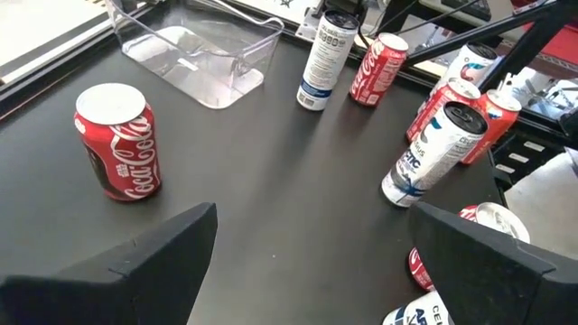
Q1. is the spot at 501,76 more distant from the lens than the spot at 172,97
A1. yep

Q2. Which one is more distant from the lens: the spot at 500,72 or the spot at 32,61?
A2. the spot at 500,72

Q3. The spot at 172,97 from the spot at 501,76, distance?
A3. 66 cm

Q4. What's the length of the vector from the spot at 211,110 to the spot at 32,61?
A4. 26 cm

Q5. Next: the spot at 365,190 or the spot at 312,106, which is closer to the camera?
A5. the spot at 365,190

